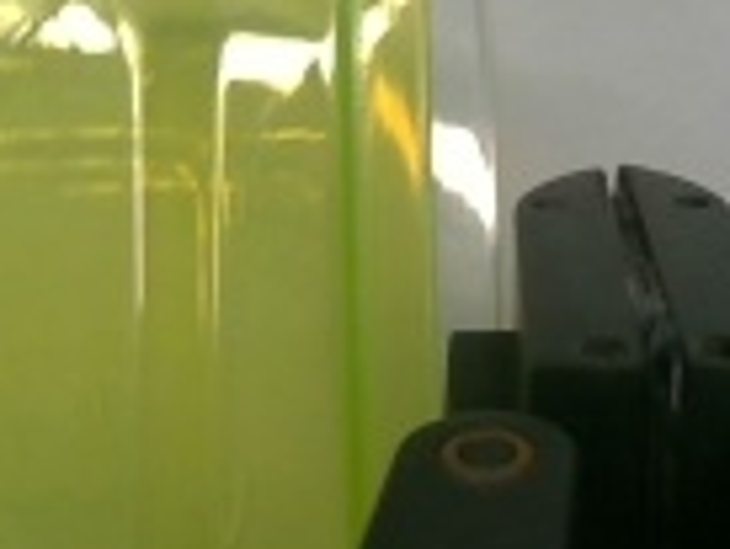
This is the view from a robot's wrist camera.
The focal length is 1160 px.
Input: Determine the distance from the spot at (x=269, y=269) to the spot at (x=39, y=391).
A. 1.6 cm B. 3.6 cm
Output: B
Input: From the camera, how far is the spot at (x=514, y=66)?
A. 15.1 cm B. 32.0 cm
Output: A
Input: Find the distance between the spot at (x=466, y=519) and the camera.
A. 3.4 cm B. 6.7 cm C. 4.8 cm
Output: B
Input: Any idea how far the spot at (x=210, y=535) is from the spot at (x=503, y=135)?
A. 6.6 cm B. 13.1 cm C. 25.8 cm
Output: A
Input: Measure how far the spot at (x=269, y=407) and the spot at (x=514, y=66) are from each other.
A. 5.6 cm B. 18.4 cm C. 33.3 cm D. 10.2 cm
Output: A
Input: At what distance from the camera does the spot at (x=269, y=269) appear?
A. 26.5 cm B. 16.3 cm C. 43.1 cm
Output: B
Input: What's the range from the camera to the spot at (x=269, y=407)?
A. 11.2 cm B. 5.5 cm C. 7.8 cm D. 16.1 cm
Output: D
